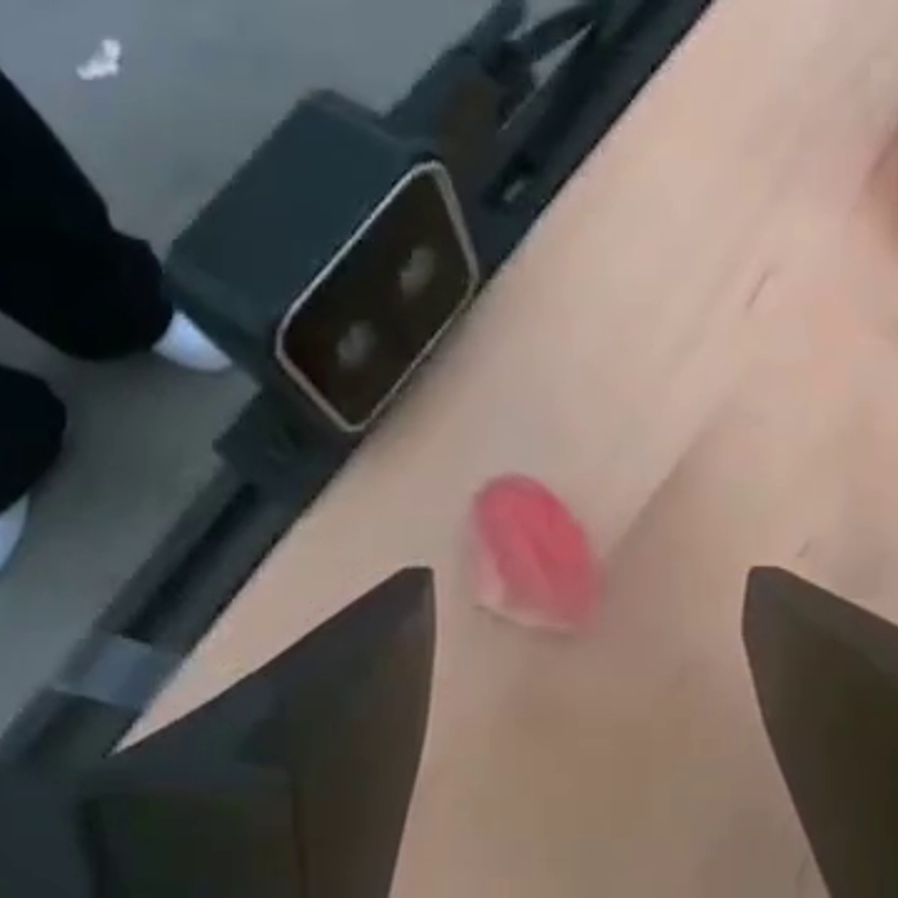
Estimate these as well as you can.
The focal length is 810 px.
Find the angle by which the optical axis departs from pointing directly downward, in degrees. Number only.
19
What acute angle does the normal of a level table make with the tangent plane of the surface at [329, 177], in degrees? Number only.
89
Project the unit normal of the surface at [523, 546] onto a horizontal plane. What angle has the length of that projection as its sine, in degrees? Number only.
5
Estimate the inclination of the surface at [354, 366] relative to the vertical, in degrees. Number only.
9
